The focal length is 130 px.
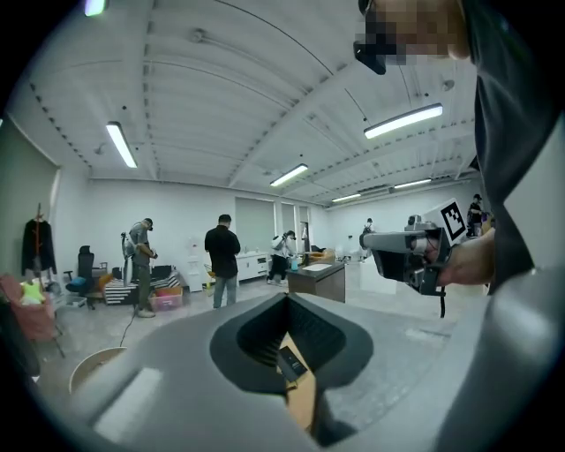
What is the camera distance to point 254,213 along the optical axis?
425.3cm

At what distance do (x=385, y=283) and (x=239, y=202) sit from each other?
165.22 inches

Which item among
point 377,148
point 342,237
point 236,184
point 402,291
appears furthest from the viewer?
point 342,237

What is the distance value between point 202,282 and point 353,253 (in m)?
5.46

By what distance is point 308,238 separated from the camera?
18.649 feet

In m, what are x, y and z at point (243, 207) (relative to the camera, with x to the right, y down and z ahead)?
(-1.260, -0.669, 3.995)

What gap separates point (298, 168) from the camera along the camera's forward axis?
2512mm

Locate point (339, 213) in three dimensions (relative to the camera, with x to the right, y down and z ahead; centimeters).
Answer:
(247.6, -68.8, 566.5)

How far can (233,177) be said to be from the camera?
3.12 meters

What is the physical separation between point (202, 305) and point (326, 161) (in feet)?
13.03

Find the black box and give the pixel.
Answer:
(290, 361)

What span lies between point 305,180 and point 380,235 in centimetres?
389.1

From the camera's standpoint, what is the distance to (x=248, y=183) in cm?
382.1

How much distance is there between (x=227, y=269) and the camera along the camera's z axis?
1740mm

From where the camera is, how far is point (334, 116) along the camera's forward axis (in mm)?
1518

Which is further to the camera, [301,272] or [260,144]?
[260,144]

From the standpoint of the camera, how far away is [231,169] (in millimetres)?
2952

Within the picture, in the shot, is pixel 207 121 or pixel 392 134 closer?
pixel 207 121
